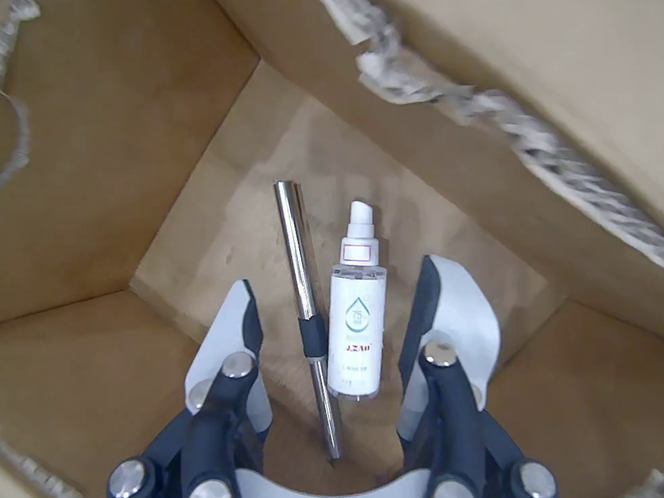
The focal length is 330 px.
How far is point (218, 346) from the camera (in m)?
0.097
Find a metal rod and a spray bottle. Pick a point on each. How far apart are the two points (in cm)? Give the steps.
Metal rod: at (302, 289), depth ≈ 25.3 cm
Spray bottle: at (357, 314), depth ≈ 22.4 cm
Difference in the image plane ≈ 4.5 cm
Depth difference = 25.3 − 22.4 = 2.9 cm
Total distance = √(difference in the image plane² + depth difference²) = √(4.5² + 2.9²) = 5.4 cm
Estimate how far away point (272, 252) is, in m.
0.262
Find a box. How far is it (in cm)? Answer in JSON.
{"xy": [93, 111], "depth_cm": 15.3}
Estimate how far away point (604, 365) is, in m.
0.179
